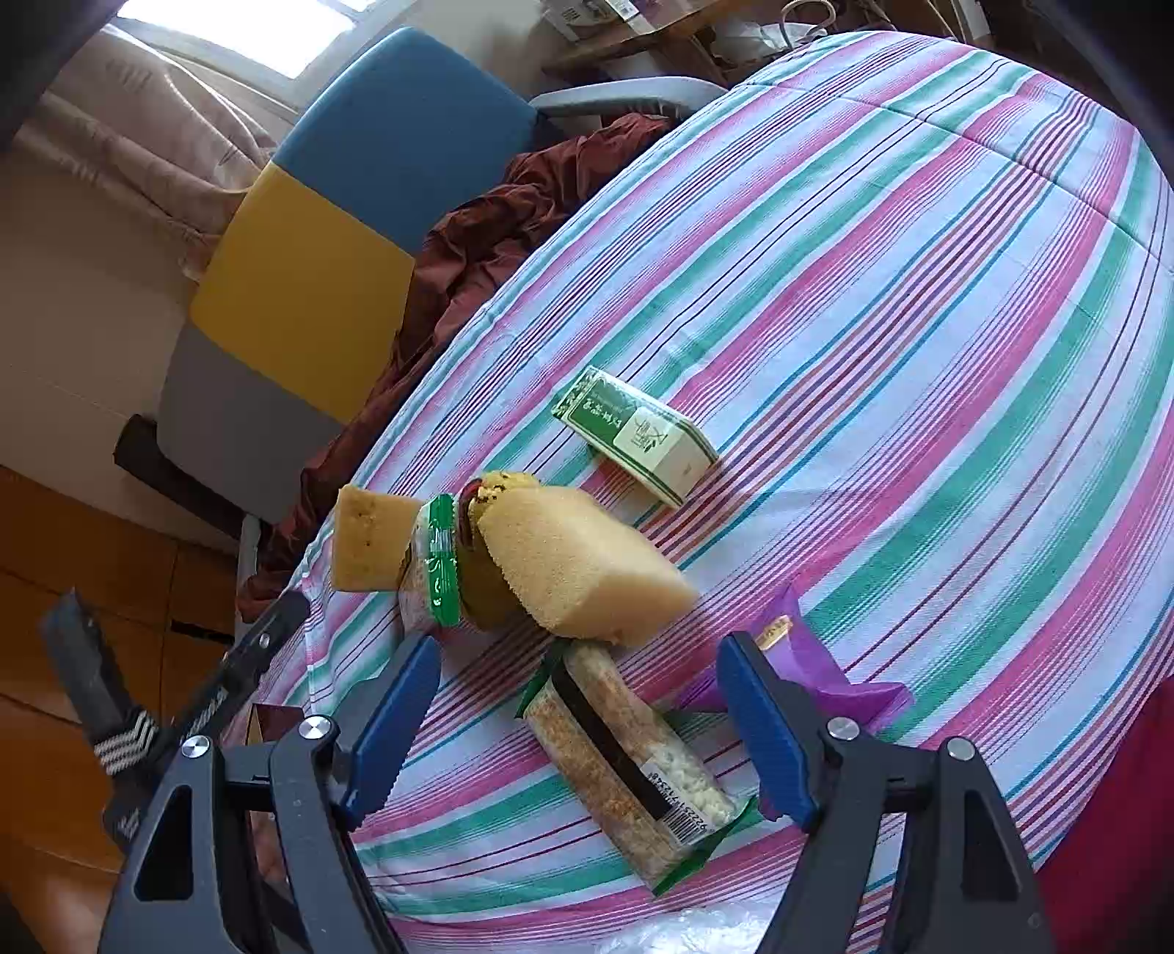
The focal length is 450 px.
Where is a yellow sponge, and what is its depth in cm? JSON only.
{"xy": [580, 571], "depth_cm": 14.3}
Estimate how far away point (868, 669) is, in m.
0.121
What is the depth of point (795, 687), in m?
0.085
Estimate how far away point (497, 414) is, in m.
0.292
